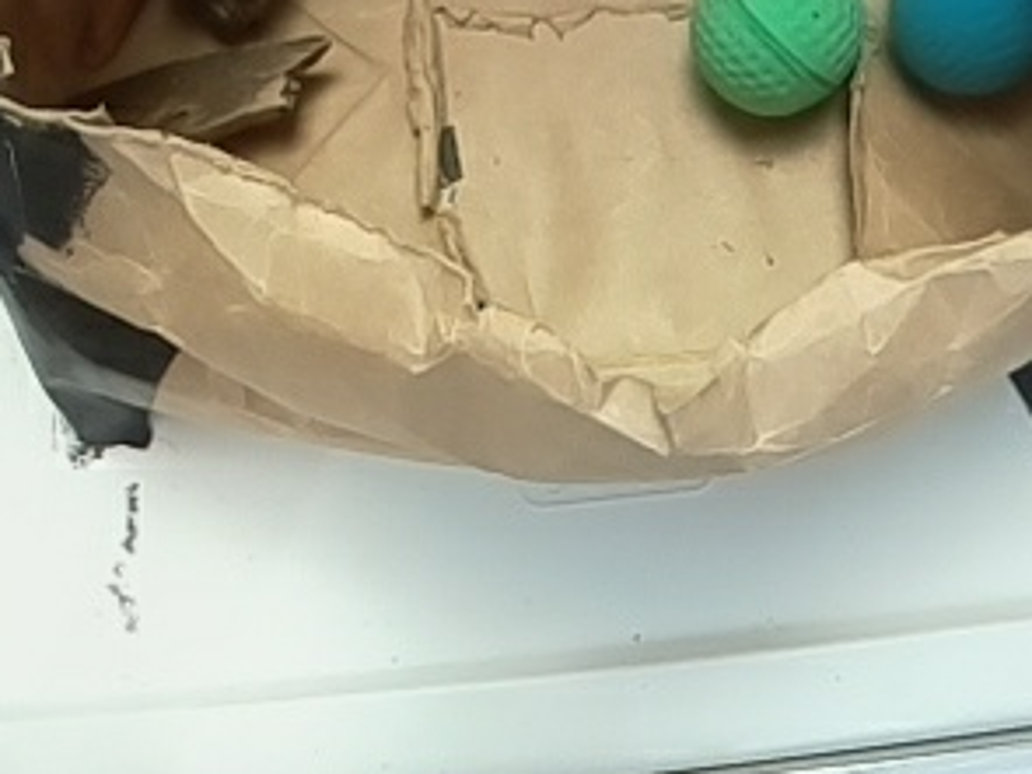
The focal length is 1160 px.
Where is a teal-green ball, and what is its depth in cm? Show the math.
Position in the image: (778, 22)
Edges: (694, 28), (862, 28)
Size in the image = 862 − 694 = 168 px
Physical size ≈ 3.8 cm
Distance from the camera = focal length × physical size ÷ size in the image = 1160 × 3.8 ÷ 168 = 26.2 cm
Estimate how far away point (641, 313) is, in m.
0.285
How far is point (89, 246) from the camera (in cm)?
17.6
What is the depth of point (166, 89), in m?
0.279
